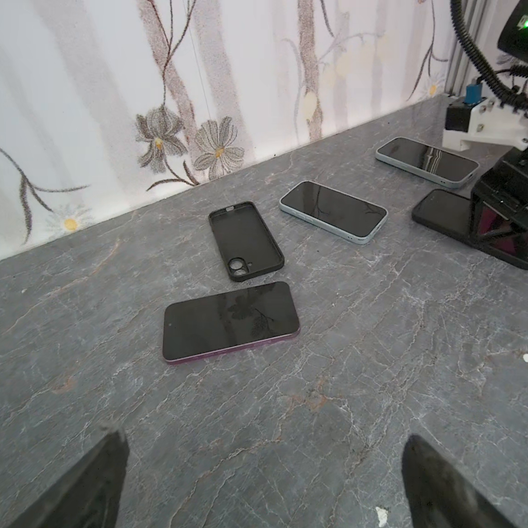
Please indicate whether the gripper jaws are to the right or left of the black phone case at x=245, y=241 in the image. -> right
Tell me: left or right, which way does the purple phone at x=239, y=319 have to move in this photo to be in line with the gripper? -> right
Is 490 mm of forward travel enough to carry the fingertips beyond the point where they line up with the black phone case at x=245, y=241? -> yes
